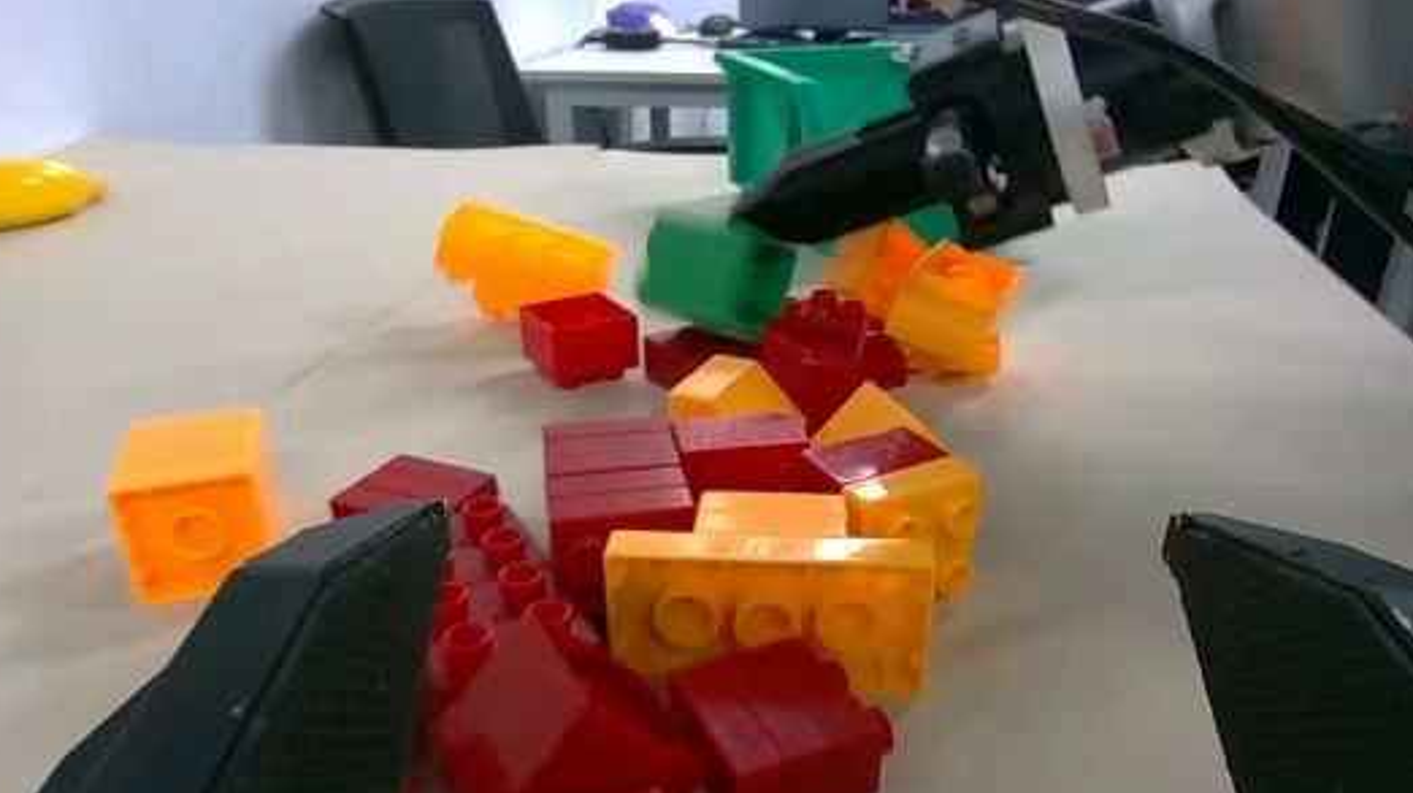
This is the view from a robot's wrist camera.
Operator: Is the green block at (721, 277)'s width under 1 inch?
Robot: Nope
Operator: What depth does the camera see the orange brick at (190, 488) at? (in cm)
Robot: Maybe 24 centimetres.
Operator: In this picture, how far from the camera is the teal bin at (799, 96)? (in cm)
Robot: It's roughly 52 centimetres from the lens.
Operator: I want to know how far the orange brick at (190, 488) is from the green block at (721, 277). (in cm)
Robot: approx 20 centimetres
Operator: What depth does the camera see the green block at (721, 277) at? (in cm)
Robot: Estimated at 38 centimetres.
